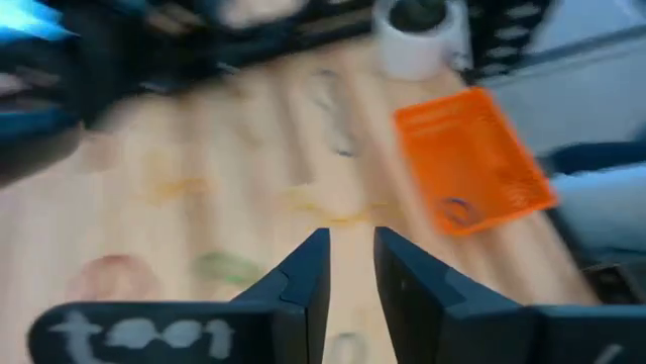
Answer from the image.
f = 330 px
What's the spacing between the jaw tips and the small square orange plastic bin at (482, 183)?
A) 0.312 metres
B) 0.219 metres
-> A
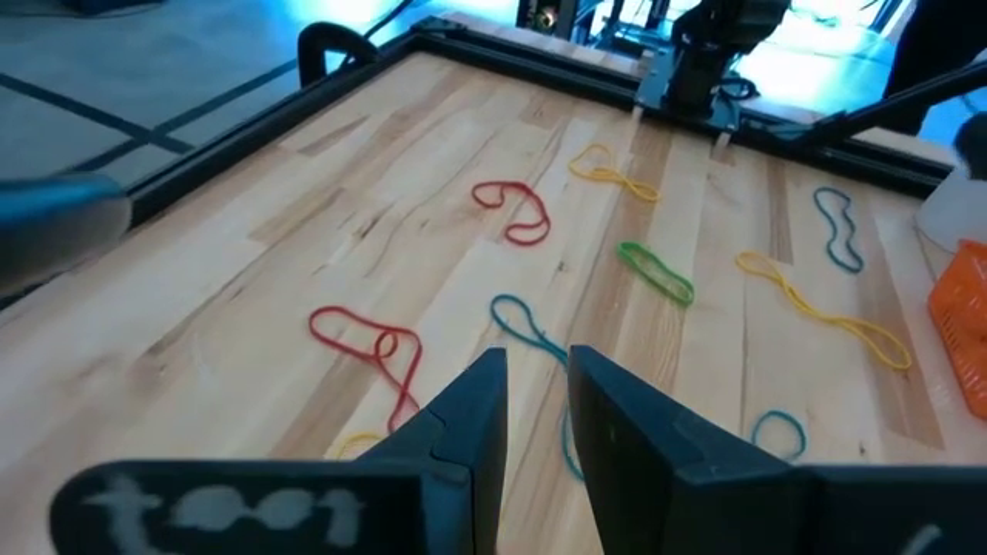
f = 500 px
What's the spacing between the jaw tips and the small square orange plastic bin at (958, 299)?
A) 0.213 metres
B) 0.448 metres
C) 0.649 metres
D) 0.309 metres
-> B
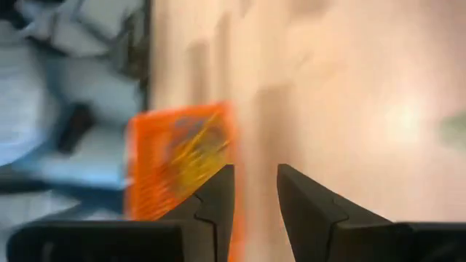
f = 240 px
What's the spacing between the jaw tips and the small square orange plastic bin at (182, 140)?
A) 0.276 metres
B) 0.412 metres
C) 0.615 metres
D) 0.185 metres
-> D
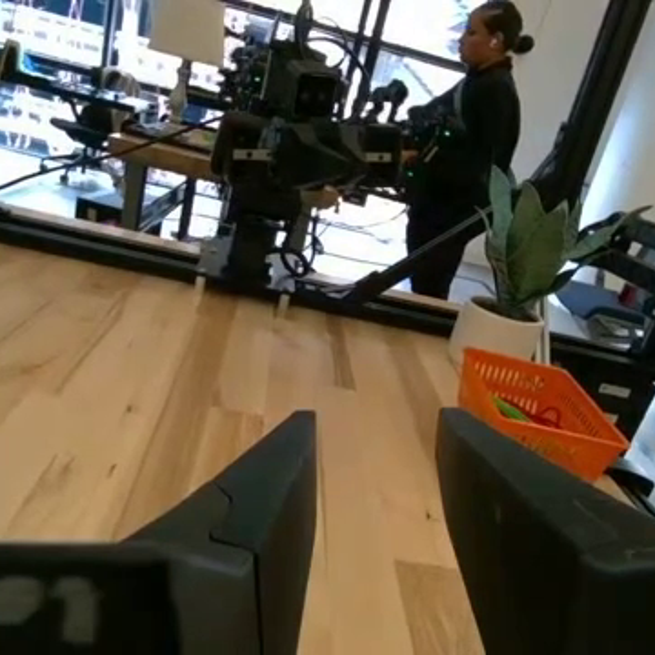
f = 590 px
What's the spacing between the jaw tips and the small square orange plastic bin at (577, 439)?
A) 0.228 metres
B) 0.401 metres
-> B
